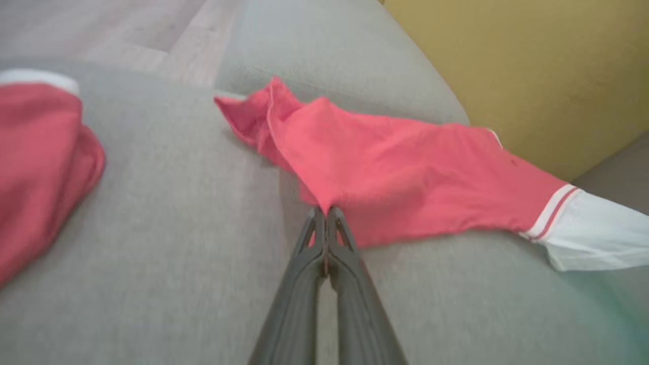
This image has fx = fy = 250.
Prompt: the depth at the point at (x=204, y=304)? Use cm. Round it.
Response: 13 cm.

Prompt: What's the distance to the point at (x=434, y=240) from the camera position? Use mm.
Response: 216 mm.

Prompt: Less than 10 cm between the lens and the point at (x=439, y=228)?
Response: No.

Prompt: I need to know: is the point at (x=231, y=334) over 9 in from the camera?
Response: No.

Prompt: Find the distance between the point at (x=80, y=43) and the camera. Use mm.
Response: 784 mm.

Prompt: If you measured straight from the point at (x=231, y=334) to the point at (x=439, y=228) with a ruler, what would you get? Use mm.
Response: 184 mm.

